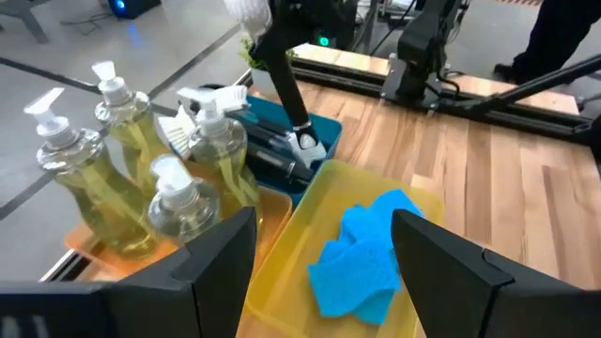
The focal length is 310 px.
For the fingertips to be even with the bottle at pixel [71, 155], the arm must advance 20cm.
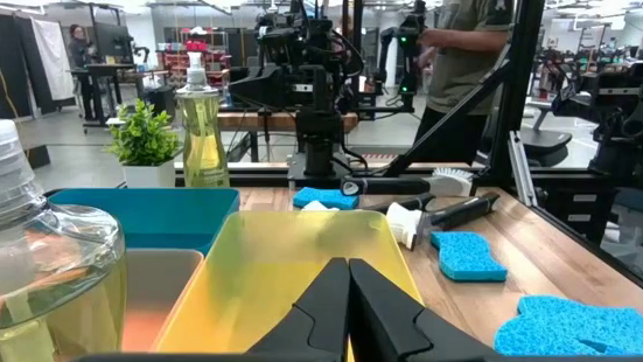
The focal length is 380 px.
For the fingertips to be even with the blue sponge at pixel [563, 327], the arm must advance 20cm.
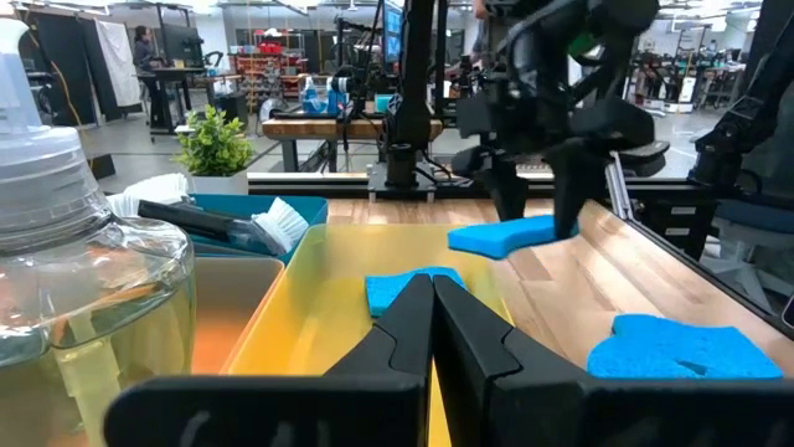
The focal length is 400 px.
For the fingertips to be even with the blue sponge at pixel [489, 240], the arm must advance 21cm.
